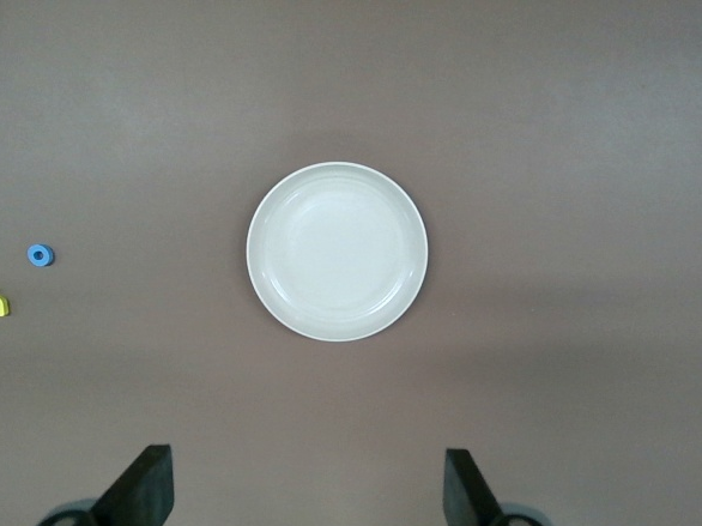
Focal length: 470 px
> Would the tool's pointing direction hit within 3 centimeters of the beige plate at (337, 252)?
nope
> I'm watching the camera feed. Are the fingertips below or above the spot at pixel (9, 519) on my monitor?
above
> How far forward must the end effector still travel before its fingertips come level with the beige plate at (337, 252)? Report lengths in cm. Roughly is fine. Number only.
37
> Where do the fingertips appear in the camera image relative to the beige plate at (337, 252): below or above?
below
